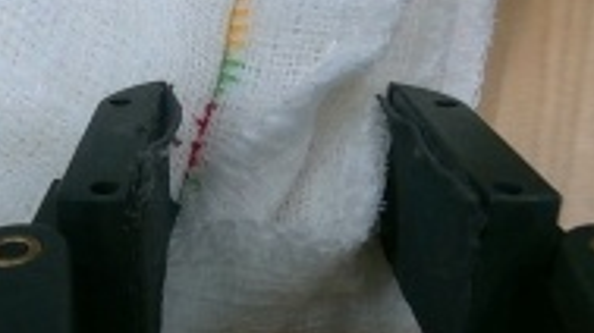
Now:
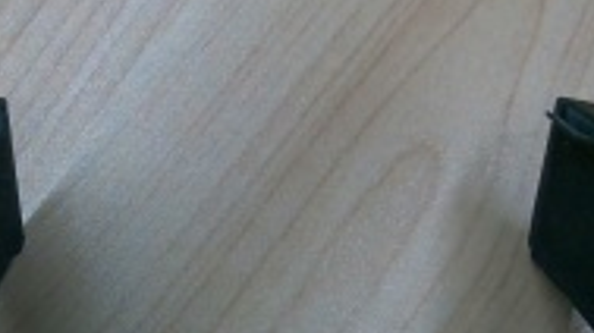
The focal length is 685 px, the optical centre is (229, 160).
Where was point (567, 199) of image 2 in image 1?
on the gripper
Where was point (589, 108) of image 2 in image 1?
on the gripper
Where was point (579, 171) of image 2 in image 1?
on the gripper
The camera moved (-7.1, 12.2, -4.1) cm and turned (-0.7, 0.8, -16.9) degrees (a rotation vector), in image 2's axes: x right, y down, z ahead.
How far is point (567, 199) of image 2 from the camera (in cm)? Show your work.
Same point in image 1: it moves with the camera, so can't triangulate
Estimated depth: about 8.5 cm
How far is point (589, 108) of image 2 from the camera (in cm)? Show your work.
Same point in image 1: it moves with the camera, so can't triangulate
Estimated depth: about 8.6 cm
